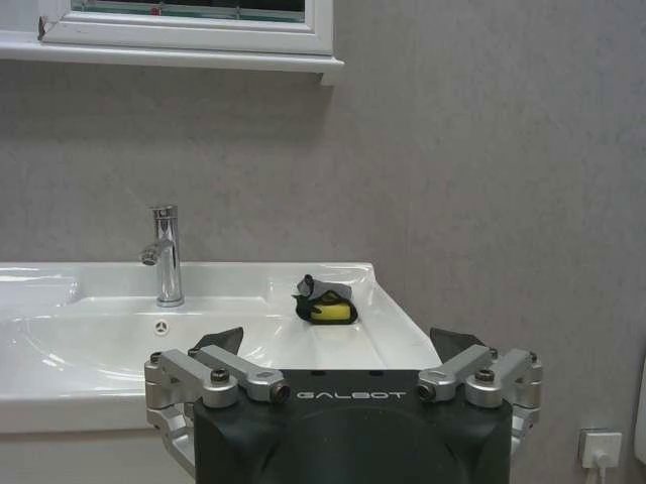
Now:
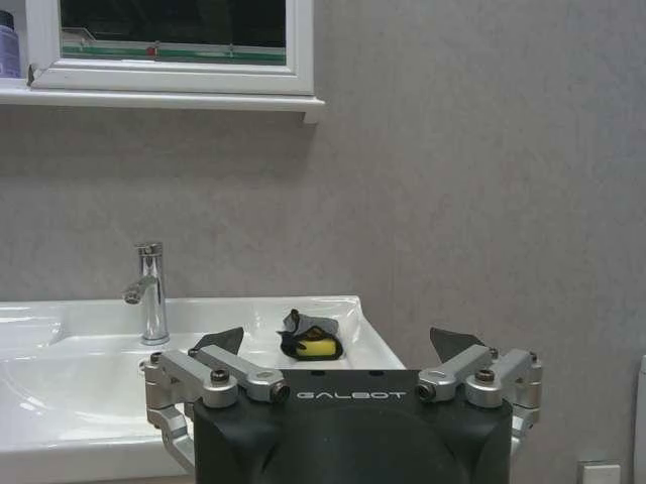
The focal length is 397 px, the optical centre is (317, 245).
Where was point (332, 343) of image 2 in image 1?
[347, 307]
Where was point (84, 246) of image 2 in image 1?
[98, 208]
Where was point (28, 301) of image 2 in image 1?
[44, 262]
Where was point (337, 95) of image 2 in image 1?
[356, 56]
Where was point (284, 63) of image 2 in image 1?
[301, 19]
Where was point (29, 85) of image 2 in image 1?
[40, 39]
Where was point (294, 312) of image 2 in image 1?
[308, 277]
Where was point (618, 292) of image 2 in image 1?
[632, 265]
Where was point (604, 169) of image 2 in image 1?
[627, 139]
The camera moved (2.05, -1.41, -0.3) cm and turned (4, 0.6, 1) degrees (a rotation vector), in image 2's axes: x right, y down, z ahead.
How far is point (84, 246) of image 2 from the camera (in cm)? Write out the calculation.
In image 1: (98, 208)
Lens distortion: small
With the camera's turn undone = (98, 208) rotated by (-4, -0.6, -1) degrees = (93, 240)
Shift in x = 93 - 84 = 9 px, too small to triangulate
Depth: about 79.2 cm
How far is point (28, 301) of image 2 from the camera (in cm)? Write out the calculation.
In image 1: (44, 262)
Lens distortion: small
With the camera's turn undone = (44, 262) rotated by (-4, -0.6, -1) degrees = (37, 295)
Shift in x = 37 - 28 = 9 px, too small to triangulate
Depth: about 78.7 cm
